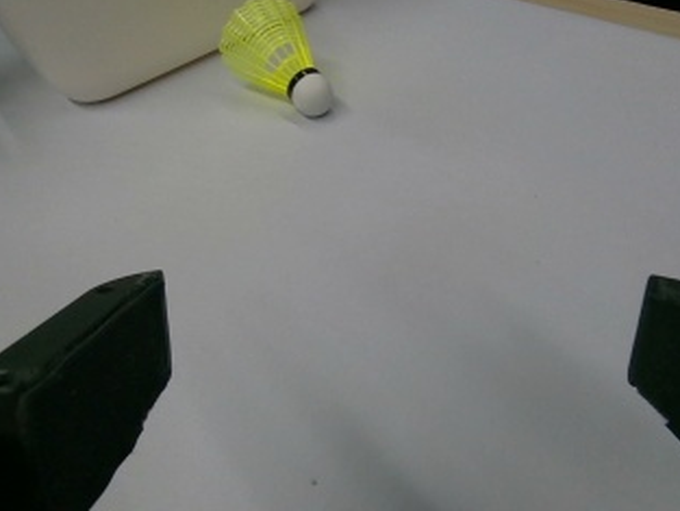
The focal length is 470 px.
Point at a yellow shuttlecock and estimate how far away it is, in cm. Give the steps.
Pixel: (263, 46)
Endpoints: (240, 76), (310, 46)
Size in the image = sqrt((310 - 240)**2 + (76 - 46)**2) = 76 px
Physical size ~ 5.2 cm
Depth = focal length * physical size / size in the image = 470 * 5.2 / 76 = 32.2 cm
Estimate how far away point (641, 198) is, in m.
0.23
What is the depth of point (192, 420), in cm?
18.2
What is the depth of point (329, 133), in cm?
30.0
